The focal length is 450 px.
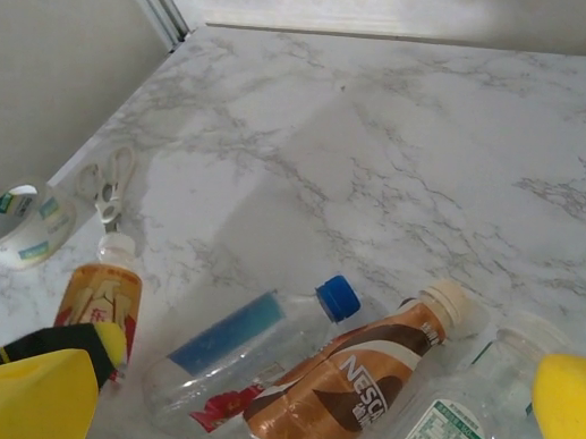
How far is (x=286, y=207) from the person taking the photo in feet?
1.436

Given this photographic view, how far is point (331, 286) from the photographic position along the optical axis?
12.75 inches

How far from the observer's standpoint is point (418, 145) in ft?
1.387

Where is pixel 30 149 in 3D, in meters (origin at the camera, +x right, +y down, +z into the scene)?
(-0.378, -0.101, 0.650)

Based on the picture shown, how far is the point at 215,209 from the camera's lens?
0.469m

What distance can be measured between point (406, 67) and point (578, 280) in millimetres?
295

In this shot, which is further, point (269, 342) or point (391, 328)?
point (269, 342)

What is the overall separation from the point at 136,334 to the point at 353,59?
0.388 m

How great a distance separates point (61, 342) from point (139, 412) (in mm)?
115

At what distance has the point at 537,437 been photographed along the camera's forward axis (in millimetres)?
264

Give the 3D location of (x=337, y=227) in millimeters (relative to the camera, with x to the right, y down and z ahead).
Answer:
(40, 7, 402)

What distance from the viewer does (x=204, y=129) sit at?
55.6 centimetres

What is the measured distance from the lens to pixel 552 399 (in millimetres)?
86

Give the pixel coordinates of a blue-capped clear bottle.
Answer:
(255, 343)

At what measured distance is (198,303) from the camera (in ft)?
1.341

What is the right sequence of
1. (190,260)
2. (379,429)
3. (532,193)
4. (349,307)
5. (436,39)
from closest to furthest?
1. (379,429)
2. (349,307)
3. (532,193)
4. (190,260)
5. (436,39)

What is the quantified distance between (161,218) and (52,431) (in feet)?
1.378

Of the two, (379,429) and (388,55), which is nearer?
(379,429)

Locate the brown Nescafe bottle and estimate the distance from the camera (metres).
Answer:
(356, 380), 0.265 metres
